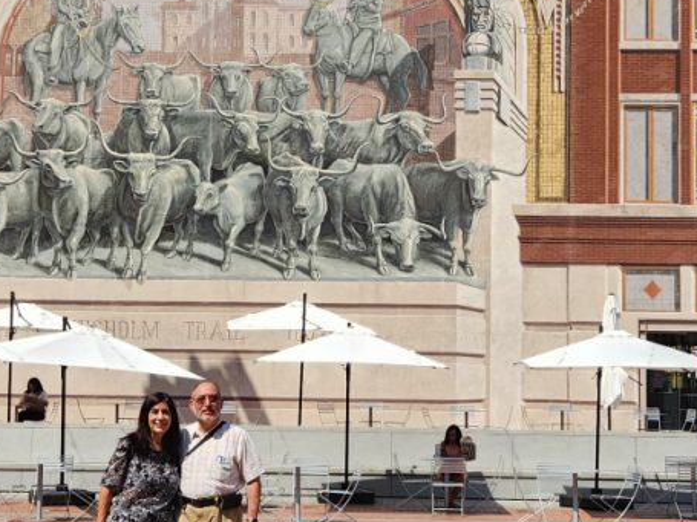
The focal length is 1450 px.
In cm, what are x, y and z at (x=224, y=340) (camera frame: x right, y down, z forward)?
(-255, 164, 2984)

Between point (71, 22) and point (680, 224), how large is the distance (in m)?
14.5

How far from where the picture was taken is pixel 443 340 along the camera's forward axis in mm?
29508

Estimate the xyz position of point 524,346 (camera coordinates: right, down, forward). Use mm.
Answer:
(3836, 1868, 31631)

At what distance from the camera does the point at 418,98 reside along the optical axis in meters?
32.8

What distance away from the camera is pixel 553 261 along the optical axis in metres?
32.0

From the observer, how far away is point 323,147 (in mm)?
30537

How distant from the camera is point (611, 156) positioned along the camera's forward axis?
32343mm

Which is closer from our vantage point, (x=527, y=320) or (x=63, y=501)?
(x=63, y=501)

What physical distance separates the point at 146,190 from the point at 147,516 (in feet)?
69.8

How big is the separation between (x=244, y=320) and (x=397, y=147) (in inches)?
242

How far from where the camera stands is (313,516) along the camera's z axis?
19933 mm

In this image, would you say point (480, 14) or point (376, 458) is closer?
point (376, 458)

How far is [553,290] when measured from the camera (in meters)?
31.9

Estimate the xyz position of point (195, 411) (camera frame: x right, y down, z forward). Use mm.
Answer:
(-990, 970, 9379)

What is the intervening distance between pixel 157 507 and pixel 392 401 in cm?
2036

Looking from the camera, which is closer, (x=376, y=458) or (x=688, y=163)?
(x=376, y=458)

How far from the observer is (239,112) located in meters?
31.6

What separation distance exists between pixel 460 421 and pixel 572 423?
9.76ft

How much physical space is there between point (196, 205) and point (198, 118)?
2570mm

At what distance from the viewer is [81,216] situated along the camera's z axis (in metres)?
30.2
